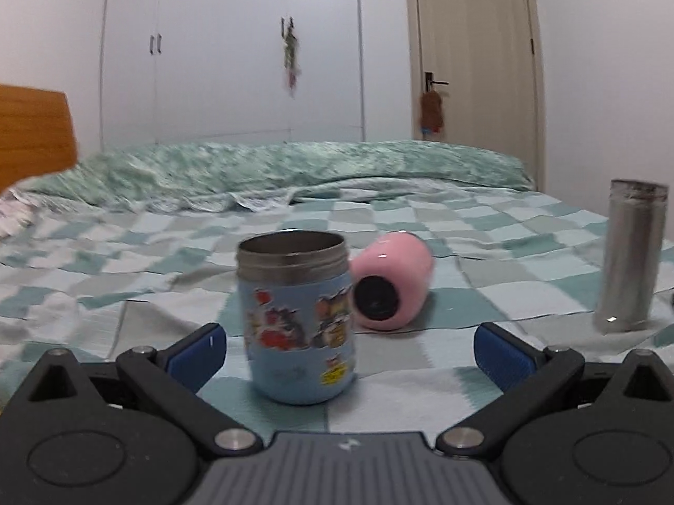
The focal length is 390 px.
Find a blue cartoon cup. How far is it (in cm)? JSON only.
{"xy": [297, 317], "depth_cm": 23.6}
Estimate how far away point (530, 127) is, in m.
2.354
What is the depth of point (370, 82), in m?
2.221
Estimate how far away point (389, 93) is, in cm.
224.2
